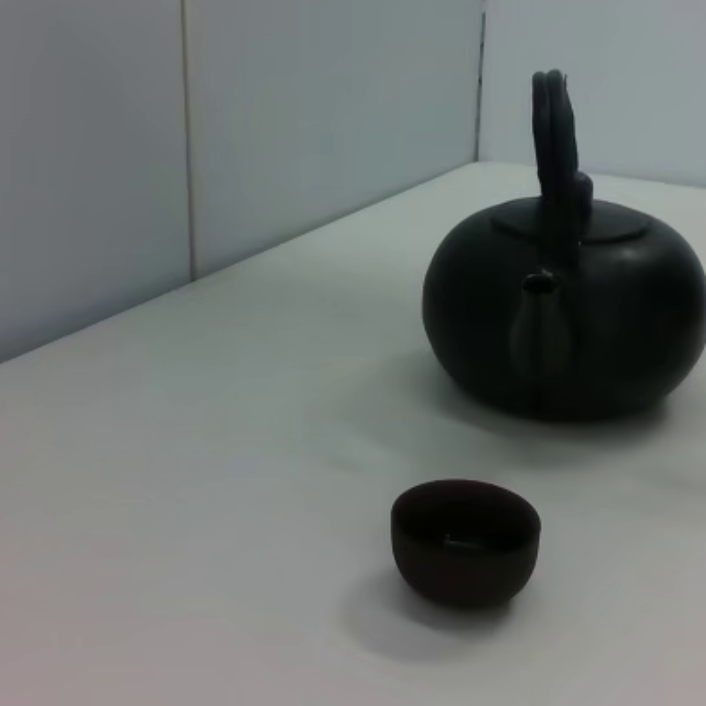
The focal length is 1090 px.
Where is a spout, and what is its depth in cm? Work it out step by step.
Pixel: (542, 328)
Endpoints: (513, 327), (570, 327)
Span in pixels = 570 - 513 = 57 px
True span ≈ 2.4 cm
Depth = focal length × true span / span in pixels = 1090 × 2.4 / 57 = 45.9 cm
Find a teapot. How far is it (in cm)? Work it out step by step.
Pixel: (568, 301)
Endpoints: (437, 356), (635, 210)
Span in pixels = √((635 - 437)² + (356 - 210)²) = 246 px
True span ≈ 11.5 cm
Depth = focal length × true span / span in pixels = 1090 × 11.5 / 246 = 51.0 cm
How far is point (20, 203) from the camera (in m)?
0.57
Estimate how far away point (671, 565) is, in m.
0.40
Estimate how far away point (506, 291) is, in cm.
48.3
